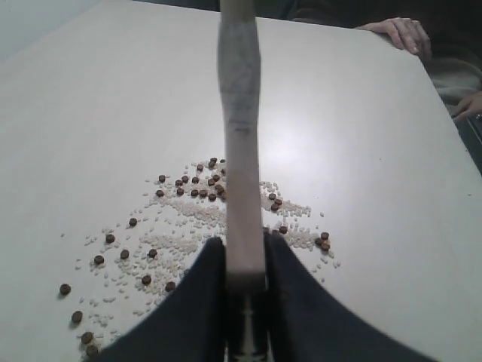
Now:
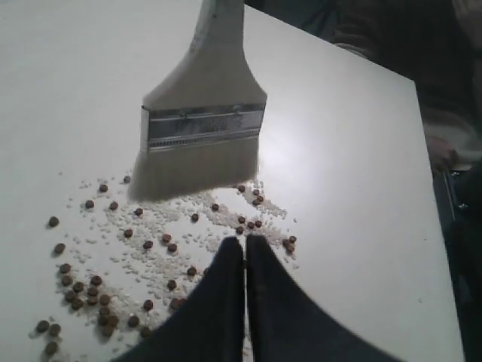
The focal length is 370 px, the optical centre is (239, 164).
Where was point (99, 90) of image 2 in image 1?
[85, 139]
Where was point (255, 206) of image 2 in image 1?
[275, 211]
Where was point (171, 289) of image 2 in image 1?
hidden
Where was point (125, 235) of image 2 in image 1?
[144, 282]
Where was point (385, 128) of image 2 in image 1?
[390, 92]
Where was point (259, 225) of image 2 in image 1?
[284, 231]
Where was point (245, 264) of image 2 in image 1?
on the gripper
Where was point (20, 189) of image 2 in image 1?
[24, 264]
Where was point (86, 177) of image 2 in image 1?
[89, 232]
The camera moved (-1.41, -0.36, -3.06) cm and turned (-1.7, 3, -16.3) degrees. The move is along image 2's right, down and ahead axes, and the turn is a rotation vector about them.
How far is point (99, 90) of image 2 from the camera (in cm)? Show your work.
In image 1: (85, 139)
Lens distortion: small
Without the rotation = (85, 139) rotated by (1.7, -3, 16.3) degrees = (77, 81)
Parallax in x = 77 - 99 = -22 px
Pixels from centre = 77 - 239 = -162 px
Depth = (focal length × move right - pixels from centre × move ahead) / parallax = (370 × (-1.41) - (-162) × (-3.06)) / (-22) = (-521.7 - 495.72) / (-22) = -1017.42 / (-22) = 46.2 cm
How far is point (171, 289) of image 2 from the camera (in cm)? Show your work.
In image 1: hidden, so can't triangulate
Depth by eye ≈ 30.5 cm
